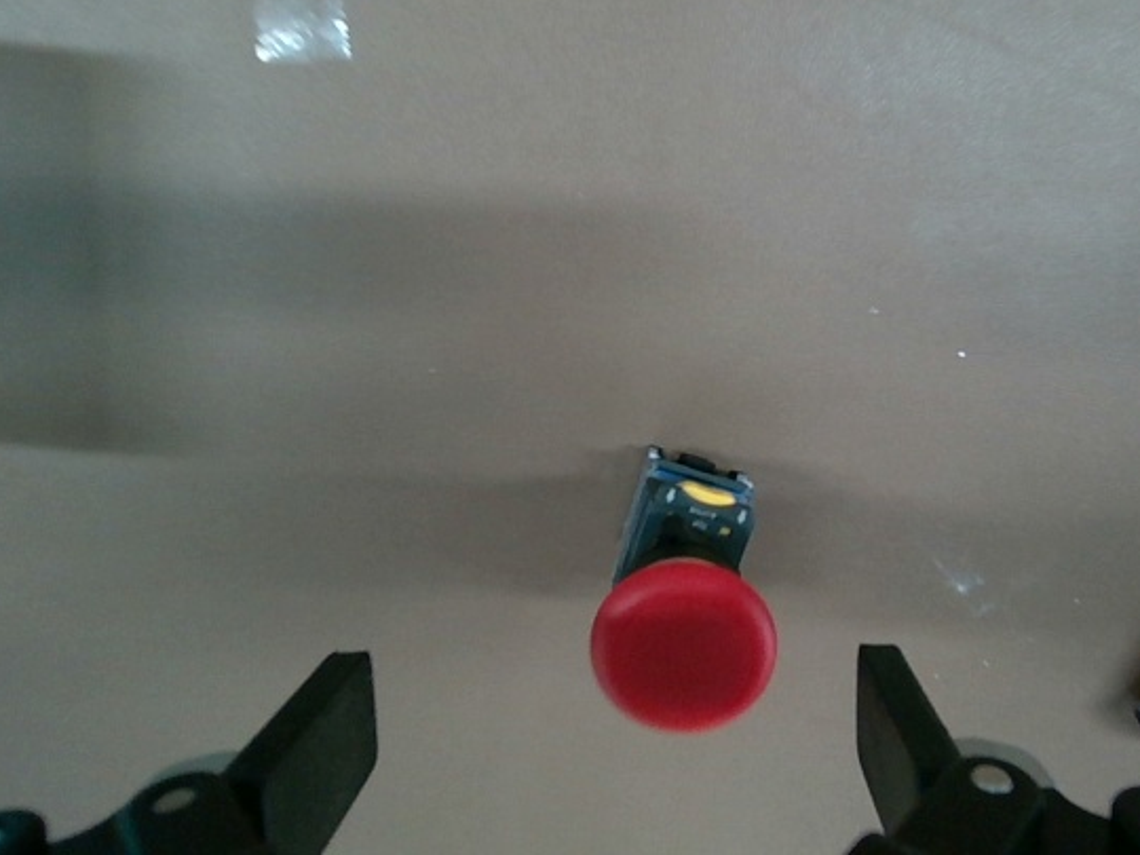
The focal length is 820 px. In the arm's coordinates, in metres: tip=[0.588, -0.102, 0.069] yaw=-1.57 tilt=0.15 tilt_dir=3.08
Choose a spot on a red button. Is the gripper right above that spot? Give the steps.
Red button: at (687, 634)
Spot straight below the gripper: (621, 654)
Offset right in the image ≈ 0.014 m
Offset up in the image ≈ 0.004 m
Image right, in the arm's axes = (cos(yaw), sin(yaw)) = (cos(-1.57), sin(-1.57)) = (0.001, -1.000)
Image up, in the arm's axes = (-sin(yaw), cos(yaw)) = (1.000, 0.001)
Move = offset right × image right + offset up × image up = 0.014 × (0.001, -1.000) + 0.004 × (1.000, 0.001) = (0.004, -0.014) m
New position = tip + move = (0.588, -0.102) + (0.004, -0.014) = (0.592, -0.116) m
Length of the move = √(0.004² + (-0.014)²) = 0.015 m
Lined up (within 0.02 m)? 0.015 < 0.02, so yes
